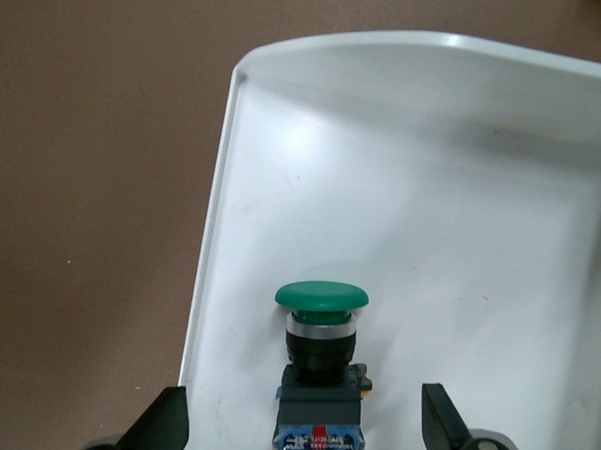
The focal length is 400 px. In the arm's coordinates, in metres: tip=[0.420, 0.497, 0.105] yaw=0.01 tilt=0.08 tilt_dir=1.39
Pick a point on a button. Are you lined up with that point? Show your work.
Button: at (321, 385)
Spot straight below the gripper: (305, 392)
Gap right in the image ≈ 0.006 m
Gap up in the image ≈ 0.005 m
Image right, in the arm's axes = (cos(yaw), sin(yaw)) = (cos(0.01), sin(0.01)) = (1.000, 0.010)
Image up, in the arm's axes = (-sin(yaw), cos(yaw)) = (-0.010, 1.000)
Move = gap right × image right + gap up × image up = 0.006 × (1.000, 0.010) + 0.005 × (-0.010, 1.000) = (0.006, 0.005) m
Goal = tip + move = (0.420, 0.497) + (0.006, 0.005) = (0.426, 0.502) m
Length of the move = √(0.006² + 0.005²) = 0.008 m
Lined up (within 0.02 m)? 0.008 < 0.02, so yes
